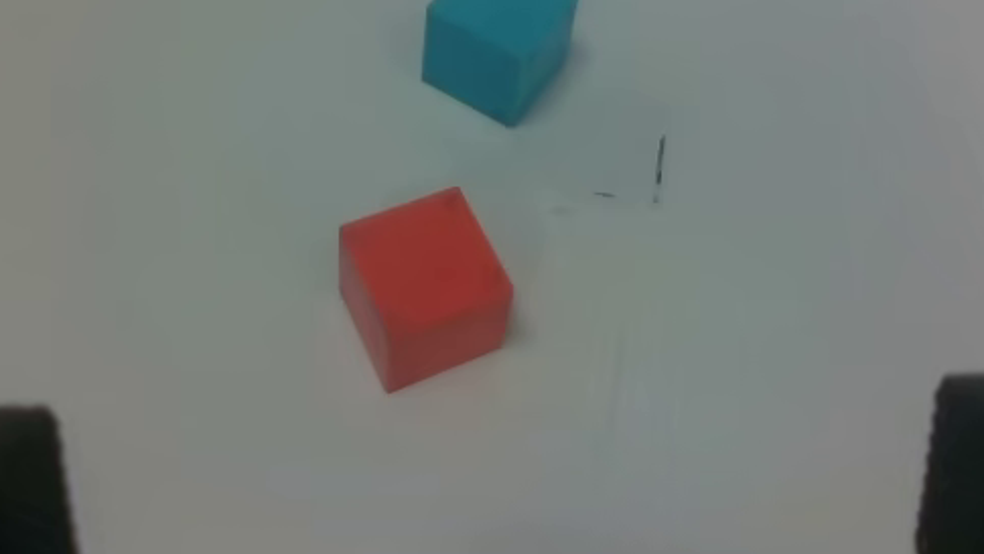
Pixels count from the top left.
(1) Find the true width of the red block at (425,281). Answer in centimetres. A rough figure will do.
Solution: 5
